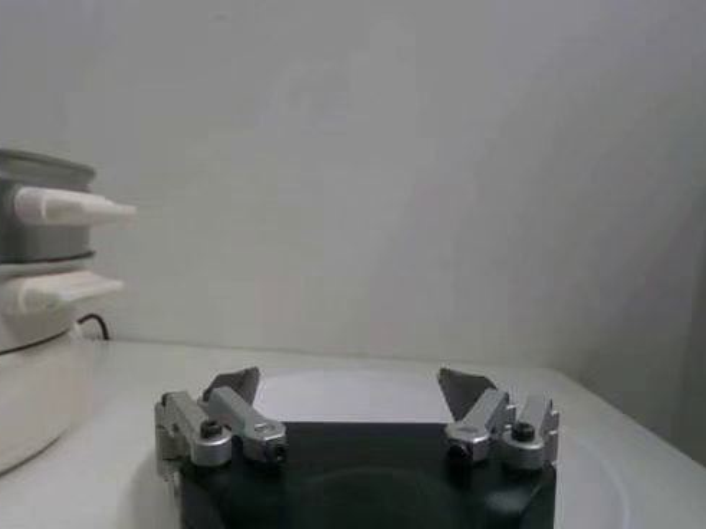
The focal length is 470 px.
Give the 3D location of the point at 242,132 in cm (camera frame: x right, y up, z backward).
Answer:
(-15.5, 18.3, -64.9)

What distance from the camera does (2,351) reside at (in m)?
0.298

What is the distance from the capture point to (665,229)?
2.223 ft

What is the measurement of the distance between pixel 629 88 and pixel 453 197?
0.277 metres

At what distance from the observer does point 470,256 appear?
2.206ft

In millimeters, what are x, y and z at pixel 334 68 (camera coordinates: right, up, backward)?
(-26, 268, -644)

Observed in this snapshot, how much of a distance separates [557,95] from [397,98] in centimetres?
21.7

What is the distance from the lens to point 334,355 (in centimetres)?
67.6

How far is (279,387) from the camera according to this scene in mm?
459

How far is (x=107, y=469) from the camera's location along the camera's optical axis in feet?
1.104

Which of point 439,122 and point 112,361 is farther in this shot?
point 439,122

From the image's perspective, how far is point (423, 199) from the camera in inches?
26.10

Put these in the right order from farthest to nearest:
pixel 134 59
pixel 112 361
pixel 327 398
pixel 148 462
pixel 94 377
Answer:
pixel 134 59 → pixel 112 361 → pixel 94 377 → pixel 327 398 → pixel 148 462

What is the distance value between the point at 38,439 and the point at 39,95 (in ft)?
1.732

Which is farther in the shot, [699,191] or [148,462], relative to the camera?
[699,191]

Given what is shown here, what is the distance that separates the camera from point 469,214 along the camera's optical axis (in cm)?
66.7

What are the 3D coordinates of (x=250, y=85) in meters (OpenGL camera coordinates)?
(-0.142, 0.247, -0.644)

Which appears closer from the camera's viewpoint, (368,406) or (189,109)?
(368,406)

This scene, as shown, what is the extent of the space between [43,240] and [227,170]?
361 millimetres

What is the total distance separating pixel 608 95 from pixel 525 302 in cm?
30.3

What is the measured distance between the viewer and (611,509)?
0.281m

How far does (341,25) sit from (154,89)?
274mm

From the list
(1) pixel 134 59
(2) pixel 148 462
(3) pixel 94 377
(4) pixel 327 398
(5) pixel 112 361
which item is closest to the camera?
(2) pixel 148 462
